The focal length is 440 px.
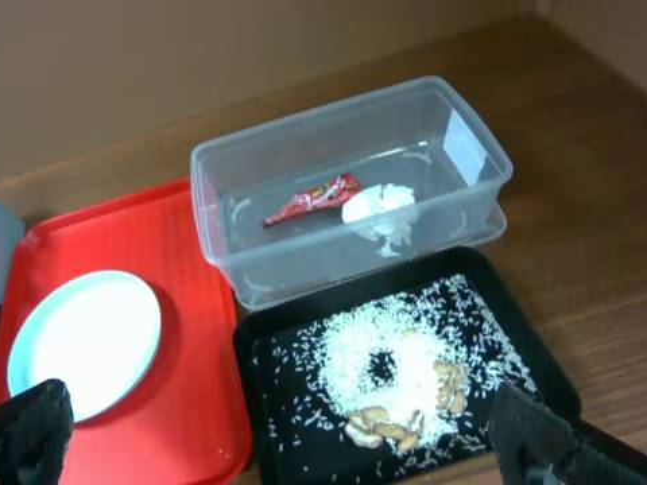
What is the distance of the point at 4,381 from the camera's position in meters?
0.464

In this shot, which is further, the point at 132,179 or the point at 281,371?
the point at 132,179

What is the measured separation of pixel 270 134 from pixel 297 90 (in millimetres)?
230

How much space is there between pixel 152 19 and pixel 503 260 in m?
0.550

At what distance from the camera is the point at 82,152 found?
2.302 ft

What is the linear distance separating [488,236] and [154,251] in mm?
409

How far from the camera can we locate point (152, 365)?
46.5 cm

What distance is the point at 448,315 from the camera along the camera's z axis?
1.521 ft

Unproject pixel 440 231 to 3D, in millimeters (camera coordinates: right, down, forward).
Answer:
(122, -12, 478)

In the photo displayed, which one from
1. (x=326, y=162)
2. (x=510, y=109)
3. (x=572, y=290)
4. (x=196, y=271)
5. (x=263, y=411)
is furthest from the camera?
(x=510, y=109)

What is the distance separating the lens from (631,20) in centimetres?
61.4

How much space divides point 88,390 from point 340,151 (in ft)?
1.357

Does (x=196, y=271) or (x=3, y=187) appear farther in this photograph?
(x=3, y=187)

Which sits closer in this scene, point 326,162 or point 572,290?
point 572,290

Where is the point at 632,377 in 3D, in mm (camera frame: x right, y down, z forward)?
(272, 120, 412)

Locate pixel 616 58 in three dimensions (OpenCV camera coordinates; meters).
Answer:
(0.408, -0.258, 0.650)

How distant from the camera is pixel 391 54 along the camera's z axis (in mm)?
741

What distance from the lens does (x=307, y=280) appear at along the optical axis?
0.484 m

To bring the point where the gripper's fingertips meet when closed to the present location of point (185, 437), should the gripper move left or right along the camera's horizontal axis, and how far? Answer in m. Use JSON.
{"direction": "left", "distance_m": 0.126}

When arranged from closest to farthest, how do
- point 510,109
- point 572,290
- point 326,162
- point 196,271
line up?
point 572,290, point 196,271, point 326,162, point 510,109

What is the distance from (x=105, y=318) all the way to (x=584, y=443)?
1.735 feet

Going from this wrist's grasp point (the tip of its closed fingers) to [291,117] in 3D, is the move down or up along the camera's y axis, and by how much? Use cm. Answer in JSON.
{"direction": "up", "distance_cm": 18.4}

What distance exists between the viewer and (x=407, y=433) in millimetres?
400

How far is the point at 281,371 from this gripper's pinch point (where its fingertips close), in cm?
36.7

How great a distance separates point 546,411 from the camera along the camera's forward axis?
8.1cm

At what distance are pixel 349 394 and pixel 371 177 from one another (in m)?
0.281

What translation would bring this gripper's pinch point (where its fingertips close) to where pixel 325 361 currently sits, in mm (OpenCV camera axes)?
(11, 87, 354)
